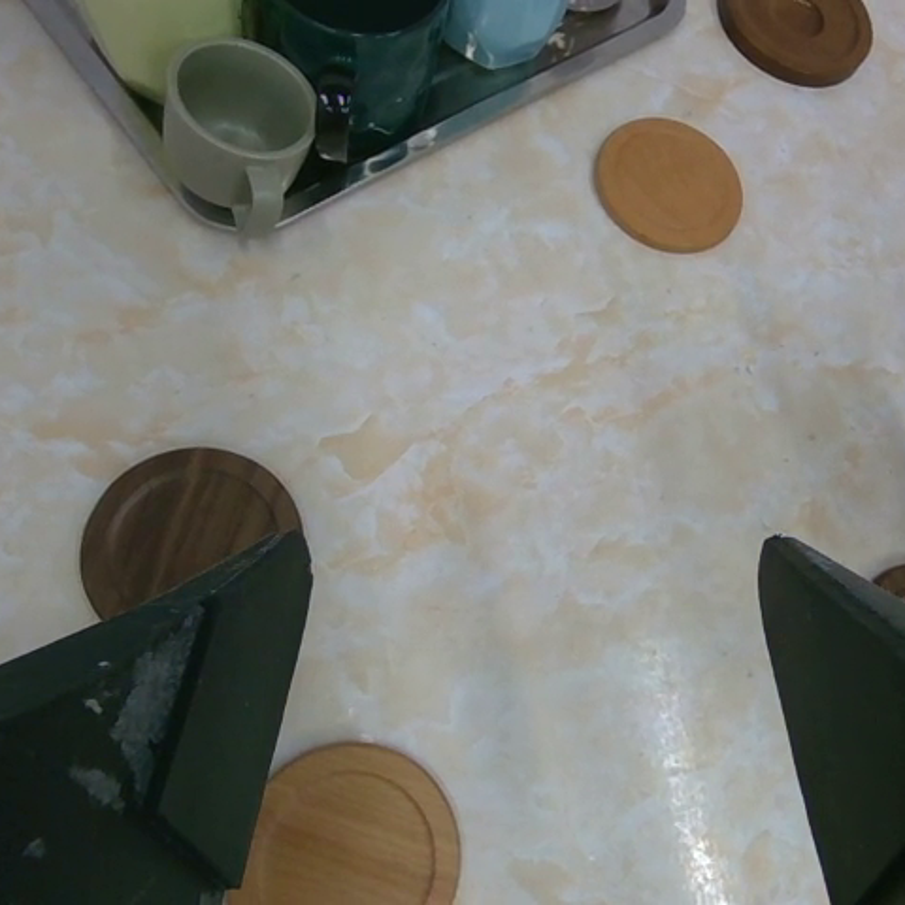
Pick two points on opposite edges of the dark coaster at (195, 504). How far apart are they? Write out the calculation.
True size ≈ 8.2 cm
Opposite edges: (82, 561), (267, 473)
Size in pixels = √((267 − 82)² + (561 − 473)²) = 205 px
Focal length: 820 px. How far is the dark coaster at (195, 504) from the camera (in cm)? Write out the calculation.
Distance = focal length × true size / size in pixels = 820 × 8.2 / 205 = 32.8 cm
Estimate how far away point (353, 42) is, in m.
0.36
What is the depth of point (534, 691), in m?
0.36
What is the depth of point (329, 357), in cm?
39.5
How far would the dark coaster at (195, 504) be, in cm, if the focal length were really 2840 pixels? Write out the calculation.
Distance = focal length × true size / size in pixels = 2840 × 8.2 / 205 = 113.6 cm
